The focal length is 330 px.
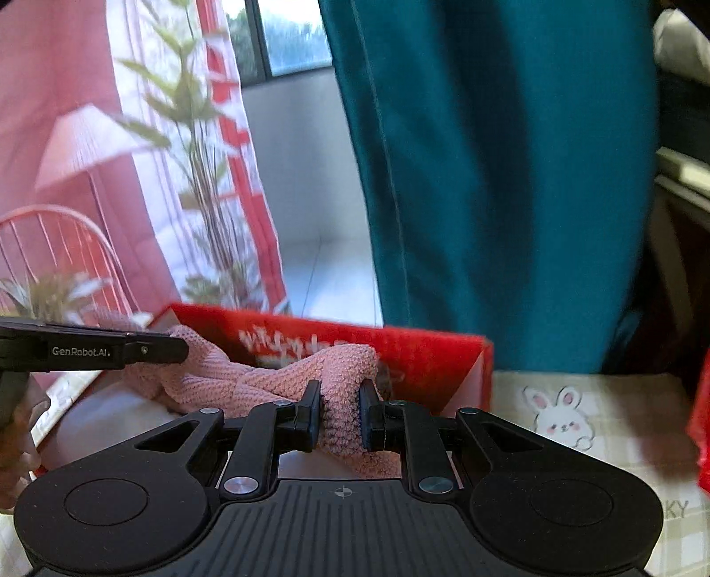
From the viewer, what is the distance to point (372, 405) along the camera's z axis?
10.0 centimetres

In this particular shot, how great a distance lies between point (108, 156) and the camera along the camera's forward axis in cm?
47.0

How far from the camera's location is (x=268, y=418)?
0.084 meters

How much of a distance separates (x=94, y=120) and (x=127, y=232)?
0.805ft

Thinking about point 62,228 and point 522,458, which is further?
point 62,228

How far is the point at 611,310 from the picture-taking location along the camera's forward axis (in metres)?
0.247

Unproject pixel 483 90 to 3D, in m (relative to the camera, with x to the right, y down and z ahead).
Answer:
(0.111, -0.171, 0.198)

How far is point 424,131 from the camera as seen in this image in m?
0.248

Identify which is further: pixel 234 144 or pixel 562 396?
pixel 234 144

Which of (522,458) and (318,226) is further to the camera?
(318,226)

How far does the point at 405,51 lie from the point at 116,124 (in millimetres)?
575

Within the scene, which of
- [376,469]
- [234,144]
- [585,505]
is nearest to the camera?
[585,505]

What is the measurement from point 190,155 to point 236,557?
809 millimetres

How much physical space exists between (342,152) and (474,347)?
1.723 metres

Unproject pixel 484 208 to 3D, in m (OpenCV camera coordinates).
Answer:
(0.128, -0.090, 0.264)

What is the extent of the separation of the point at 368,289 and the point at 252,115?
1186 millimetres

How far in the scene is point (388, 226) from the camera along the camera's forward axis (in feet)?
1.028

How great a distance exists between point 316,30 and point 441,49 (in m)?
1.807

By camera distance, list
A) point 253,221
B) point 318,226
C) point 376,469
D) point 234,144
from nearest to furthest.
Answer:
point 376,469
point 234,144
point 253,221
point 318,226

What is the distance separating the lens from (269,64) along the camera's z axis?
149.0 centimetres

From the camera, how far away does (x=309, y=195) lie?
6.069ft

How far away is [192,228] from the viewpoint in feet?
2.351

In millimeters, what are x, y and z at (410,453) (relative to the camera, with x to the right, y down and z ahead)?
(15, 32, 67)
